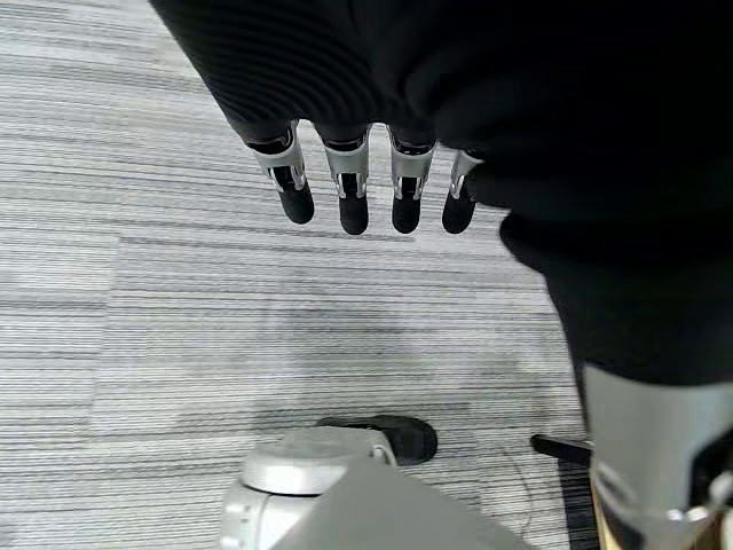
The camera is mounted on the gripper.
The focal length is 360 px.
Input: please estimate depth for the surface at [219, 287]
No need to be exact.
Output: About 0.59 m.
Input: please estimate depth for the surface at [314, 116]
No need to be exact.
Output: About 0.09 m.
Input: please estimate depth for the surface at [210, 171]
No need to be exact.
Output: About 0.64 m.
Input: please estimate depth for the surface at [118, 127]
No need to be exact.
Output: About 0.63 m.
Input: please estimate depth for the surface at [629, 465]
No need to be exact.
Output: About 0.10 m.
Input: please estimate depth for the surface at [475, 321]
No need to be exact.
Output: About 0.67 m.
